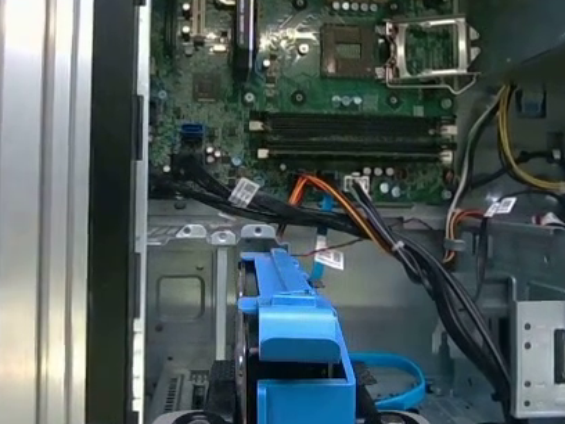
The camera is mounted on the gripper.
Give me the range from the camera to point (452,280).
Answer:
36.9 centimeters.
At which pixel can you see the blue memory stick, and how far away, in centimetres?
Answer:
No blue memory stick in this image.
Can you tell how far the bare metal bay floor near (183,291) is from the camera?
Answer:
43.1 centimeters.
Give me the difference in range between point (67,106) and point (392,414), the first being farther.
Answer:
29.5 centimeters.
